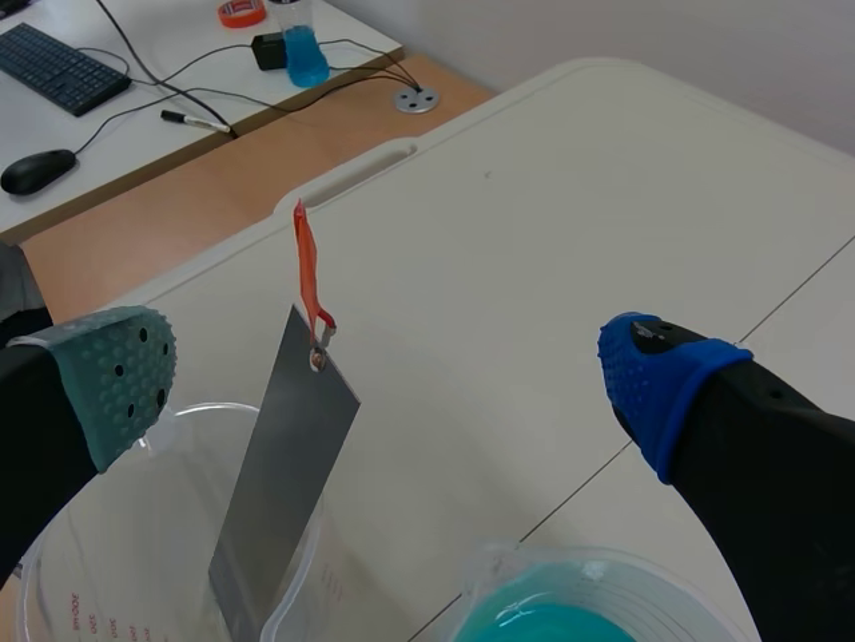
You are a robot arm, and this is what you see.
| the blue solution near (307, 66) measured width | 56 mm |
